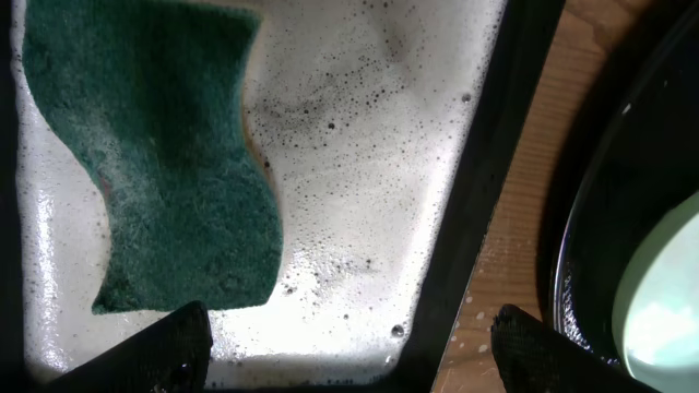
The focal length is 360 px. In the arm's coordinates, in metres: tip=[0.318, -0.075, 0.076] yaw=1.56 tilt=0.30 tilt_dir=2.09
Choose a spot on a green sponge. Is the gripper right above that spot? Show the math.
Green sponge: at (152, 153)
Going straight down, the gripper lands at: (308, 220)
Error right in the image ≈ -0.060 m
Error up in the image ≈ 0.035 m
Image right, in the arm's axes = (cos(yaw), sin(yaw)) = (cos(1.56), sin(1.56)) = (0.011, 1.000)
Image up, in the arm's axes = (-sin(yaw), cos(yaw)) = (-1.000, 0.011)
Move = error right × image right + error up × image up = -0.060 × (0.011, 1.000) + 0.035 × (-1.000, 0.011) = (-0.036, -0.060) m
Goal = tip + move = (0.318, -0.075) + (-0.036, -0.060) = (0.282, -0.135) m
Length of the move = √((-0.036)² + (-0.060)²) = 0.070 m
Lined up (within 0.02 m)? 0.070 ≥ 0.02, so no
